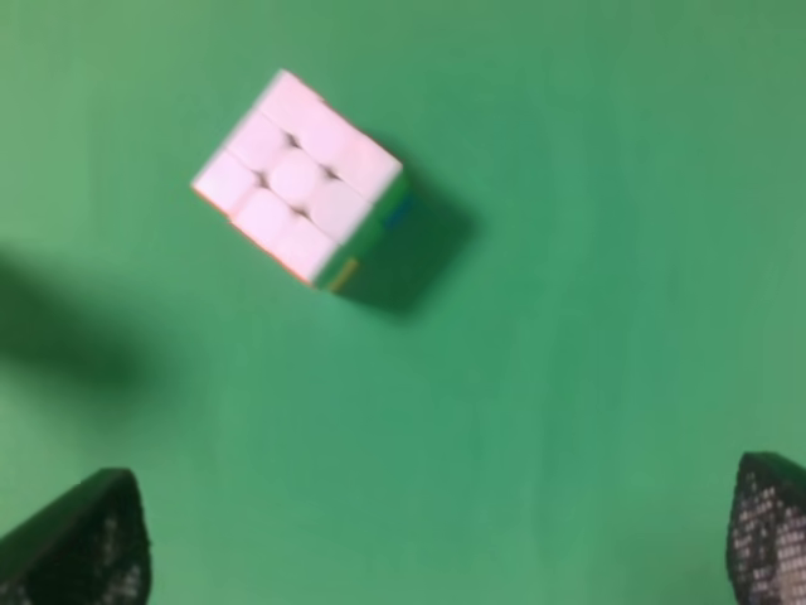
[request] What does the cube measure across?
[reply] Roughly 0.074 metres.
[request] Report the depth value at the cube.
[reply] Roughly 0.288 metres.
